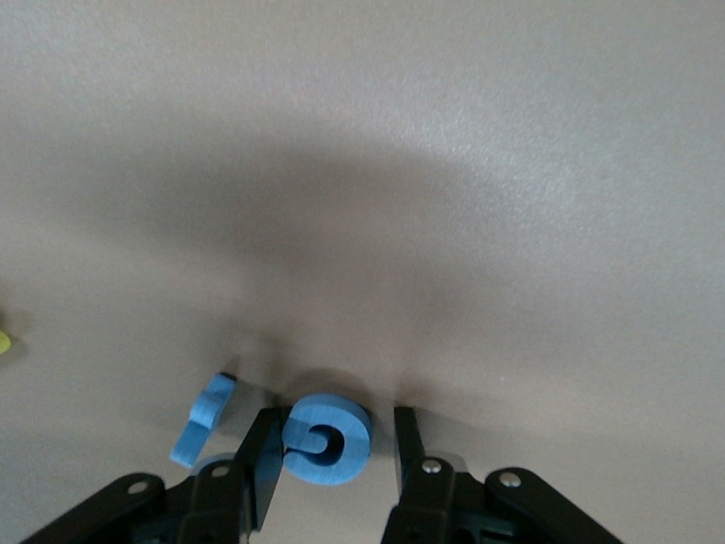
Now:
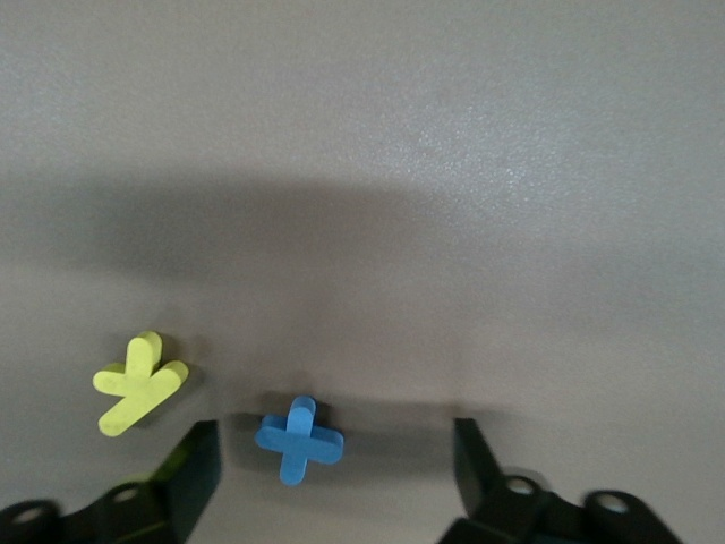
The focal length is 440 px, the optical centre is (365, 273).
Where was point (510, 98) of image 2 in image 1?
[340, 130]
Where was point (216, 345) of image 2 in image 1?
[38, 322]
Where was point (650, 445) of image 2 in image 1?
hidden
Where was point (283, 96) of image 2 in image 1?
[119, 93]
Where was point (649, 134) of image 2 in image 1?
[476, 189]
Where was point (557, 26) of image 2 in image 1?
[394, 67]
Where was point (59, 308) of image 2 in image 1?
out of view
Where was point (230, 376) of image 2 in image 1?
[49, 354]
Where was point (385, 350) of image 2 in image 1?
[198, 355]
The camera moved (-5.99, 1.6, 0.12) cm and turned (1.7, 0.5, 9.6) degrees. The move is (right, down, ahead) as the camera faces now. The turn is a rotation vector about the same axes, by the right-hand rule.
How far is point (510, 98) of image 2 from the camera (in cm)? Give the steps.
Match in image 1: (340, 130)
Lens distortion: small
Without the rotation = (340, 130) rotated by (-1.7, -0.5, -9.6) degrees = (314, 151)
Disparity in x = 314 − 510 = -196 px
Pixels from centre = 314 − 365 = -51 px
Depth = (focal length × move right − pixels from centre × move ahead) ÷ disparity = (440 × (-5.99) − (-51) × 0.12) ÷ (-196) = (-2635.6 − (-6.12)) ÷ (-196) = -2629.48 ÷ (-196) = 13.4 cm
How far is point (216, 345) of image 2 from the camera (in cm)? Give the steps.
Match in image 1: (38, 322)
Lens distortion: small
Without the rotation = (38, 322) rotated by (-1.7, -0.5, -9.6) degrees = (44, 390)
Disparity in x = 44 − 216 = -172 px
Pixels from centre = 44 − 365 = -321 px
Depth = (focal length × move right − pixels from centre × move ahead) ÷ disparity = (440 × (-5.99) − (-321) × 0.12) ÷ (-172) = (-2635.6 − (-38.52)) ÷ (-172) = -2597.08 ÷ (-172) = 15.1 cm
